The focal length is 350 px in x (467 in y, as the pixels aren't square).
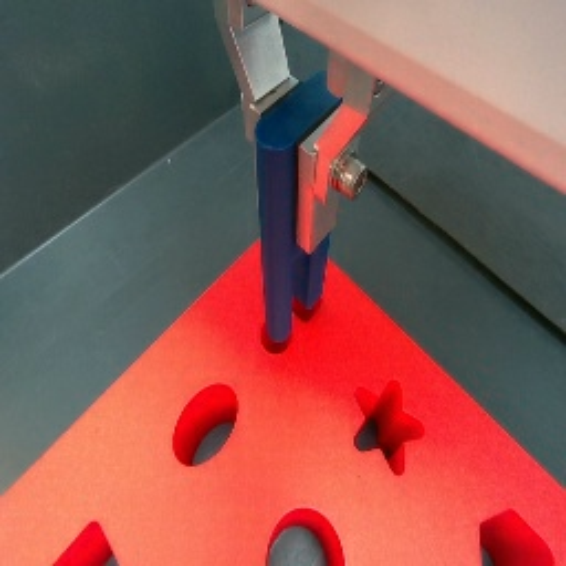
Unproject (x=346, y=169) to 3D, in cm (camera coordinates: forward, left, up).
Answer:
(11.0, -2.2, 2.7)

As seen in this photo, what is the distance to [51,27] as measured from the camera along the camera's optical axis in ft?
0.80

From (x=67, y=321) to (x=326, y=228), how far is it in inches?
8.57

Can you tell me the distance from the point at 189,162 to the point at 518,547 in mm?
326

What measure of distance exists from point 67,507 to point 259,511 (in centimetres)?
9.1

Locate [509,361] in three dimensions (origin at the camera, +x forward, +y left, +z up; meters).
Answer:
(0.252, -0.172, -0.044)

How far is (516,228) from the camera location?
26.6 centimetres

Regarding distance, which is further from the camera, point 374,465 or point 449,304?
point 449,304

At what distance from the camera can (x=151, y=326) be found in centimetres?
25.9

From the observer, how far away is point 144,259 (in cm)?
28.6

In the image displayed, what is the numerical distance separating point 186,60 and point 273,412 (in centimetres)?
26.2

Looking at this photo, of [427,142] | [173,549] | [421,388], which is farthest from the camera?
[427,142]

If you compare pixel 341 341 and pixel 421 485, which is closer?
pixel 421 485

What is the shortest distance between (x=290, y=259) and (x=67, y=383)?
7.32 inches

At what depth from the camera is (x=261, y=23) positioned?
0.12 metres

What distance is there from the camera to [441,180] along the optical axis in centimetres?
29.2

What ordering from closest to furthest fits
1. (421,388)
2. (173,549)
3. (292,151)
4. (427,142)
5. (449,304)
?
(292,151) < (173,549) < (421,388) < (449,304) < (427,142)

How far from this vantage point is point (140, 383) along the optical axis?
188 mm

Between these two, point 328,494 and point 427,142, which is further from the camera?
point 427,142

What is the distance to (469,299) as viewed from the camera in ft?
0.90

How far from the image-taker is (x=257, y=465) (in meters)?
0.17

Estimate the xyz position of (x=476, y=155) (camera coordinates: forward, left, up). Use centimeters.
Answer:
(27.8, -16.2, 7.7)

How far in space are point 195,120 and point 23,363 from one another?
22.1 cm
